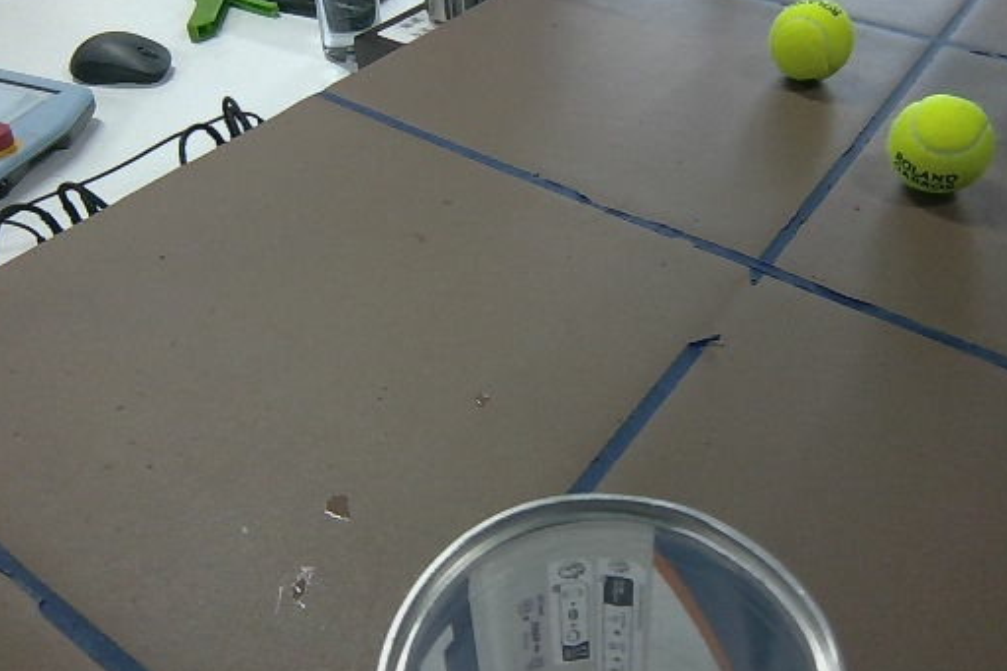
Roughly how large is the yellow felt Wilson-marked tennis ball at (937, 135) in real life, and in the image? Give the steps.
Physical size ≈ 6.6 cm
Endpoints: (923, 98), (959, 188)
Size in pixels = sqrt((959 - 923)^2 + (188 - 98)^2) = 97 px
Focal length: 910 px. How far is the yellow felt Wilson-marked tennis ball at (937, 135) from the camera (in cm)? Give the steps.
Depth = focal length * physical size / size in pixels = 910 * 6.6 / 97 = 61.9 cm
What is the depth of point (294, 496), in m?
0.44
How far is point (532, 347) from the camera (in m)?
0.52
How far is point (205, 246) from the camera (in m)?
0.60
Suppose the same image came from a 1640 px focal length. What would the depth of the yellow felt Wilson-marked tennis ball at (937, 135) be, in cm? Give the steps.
Depth = focal length * physical size / size in pixels = 1640 * 6.6 / 97 = 111.6 cm
